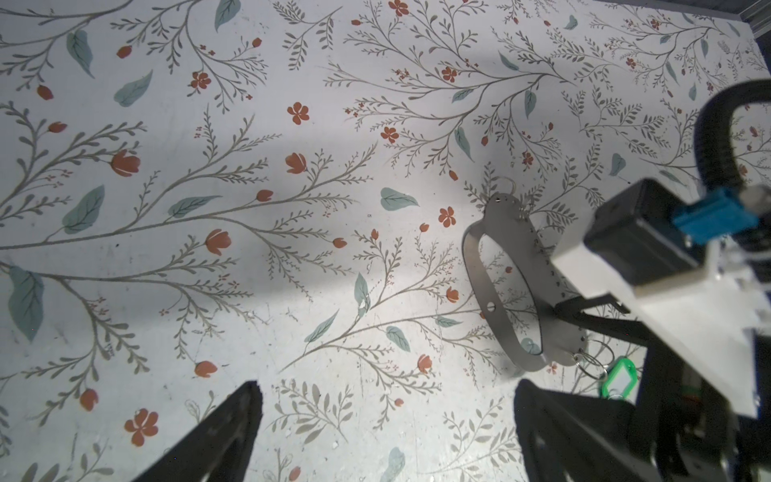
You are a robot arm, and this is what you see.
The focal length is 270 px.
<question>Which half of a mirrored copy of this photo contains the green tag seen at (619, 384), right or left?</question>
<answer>left</answer>
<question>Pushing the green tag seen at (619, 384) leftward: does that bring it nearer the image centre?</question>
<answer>yes</answer>
